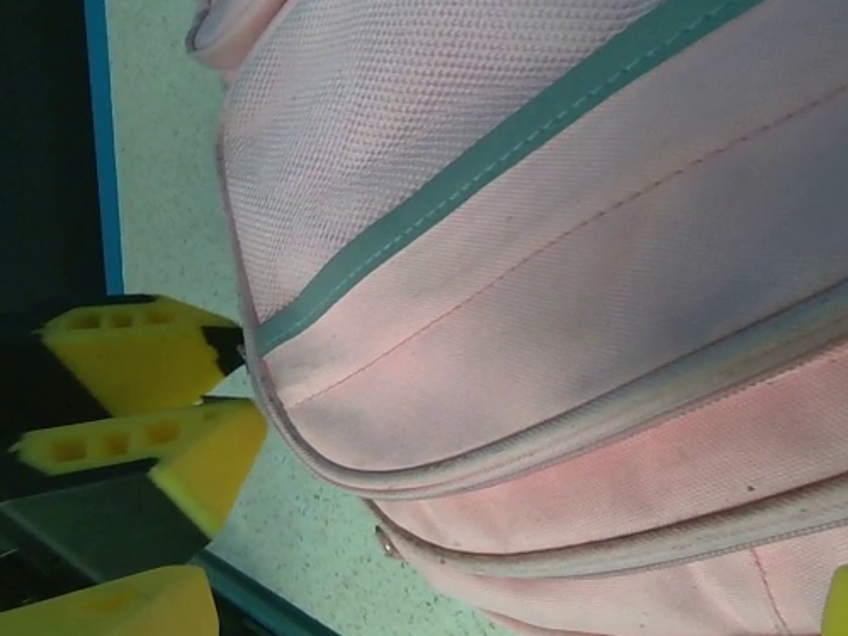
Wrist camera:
the bag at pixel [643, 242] relative to gripper:
1.0 in to the right, then 1.4 in up, then 2.2 in forward.
